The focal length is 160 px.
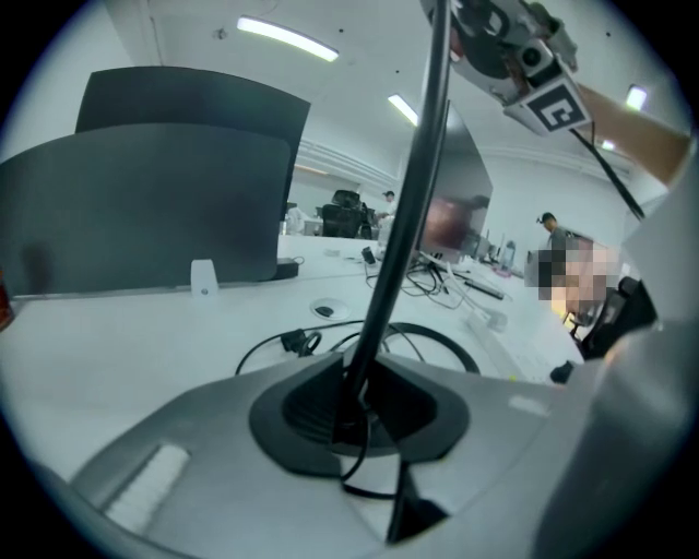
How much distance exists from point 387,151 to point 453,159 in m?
4.359

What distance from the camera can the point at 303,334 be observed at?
0.593ft

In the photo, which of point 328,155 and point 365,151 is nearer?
point 328,155

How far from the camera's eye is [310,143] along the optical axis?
2.404m

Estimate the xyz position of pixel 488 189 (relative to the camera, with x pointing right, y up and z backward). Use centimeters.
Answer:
(62.2, 39.7, -56.0)

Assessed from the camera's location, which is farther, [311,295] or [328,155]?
[328,155]

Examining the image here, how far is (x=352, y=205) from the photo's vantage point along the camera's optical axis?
1857 millimetres

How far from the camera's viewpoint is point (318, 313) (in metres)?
0.249

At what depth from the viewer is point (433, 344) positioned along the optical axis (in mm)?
220

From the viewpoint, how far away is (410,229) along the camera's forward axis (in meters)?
0.060

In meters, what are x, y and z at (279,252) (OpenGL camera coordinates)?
(-0.244, 0.084, -0.533)

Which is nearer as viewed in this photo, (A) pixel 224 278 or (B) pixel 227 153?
(B) pixel 227 153

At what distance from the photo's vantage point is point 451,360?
19.0cm

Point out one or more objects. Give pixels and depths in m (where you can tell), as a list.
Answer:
- black ring (437,344)
- thin black stem (410,209): 0.058 m

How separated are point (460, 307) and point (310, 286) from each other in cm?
35.7

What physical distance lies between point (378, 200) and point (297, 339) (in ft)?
14.825

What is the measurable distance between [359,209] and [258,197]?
1.883 meters

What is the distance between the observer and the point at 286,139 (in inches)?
14.18
